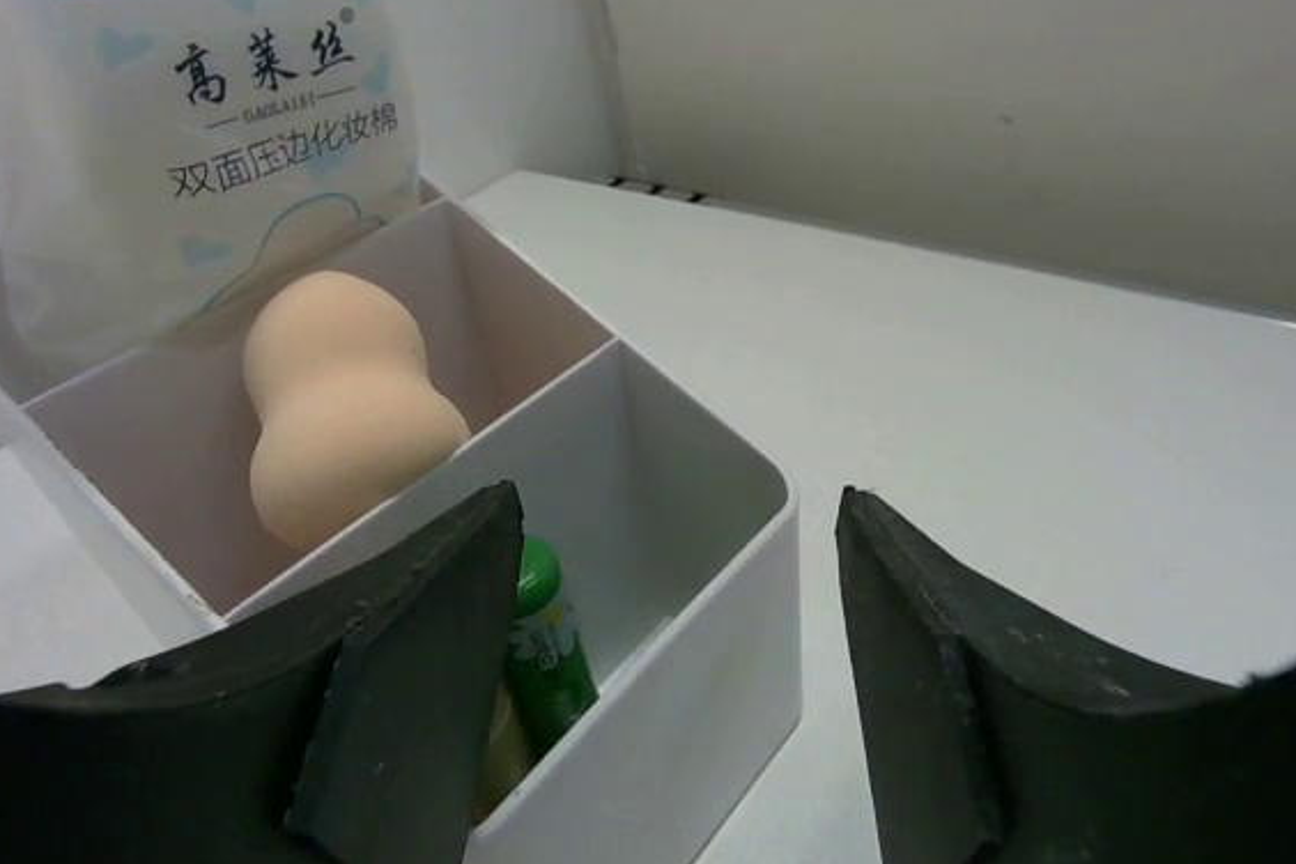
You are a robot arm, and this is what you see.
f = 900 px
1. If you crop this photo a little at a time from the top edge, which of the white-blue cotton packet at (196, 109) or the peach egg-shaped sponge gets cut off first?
the white-blue cotton packet
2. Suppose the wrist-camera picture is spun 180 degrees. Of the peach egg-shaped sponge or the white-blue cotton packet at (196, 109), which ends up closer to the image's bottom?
the white-blue cotton packet
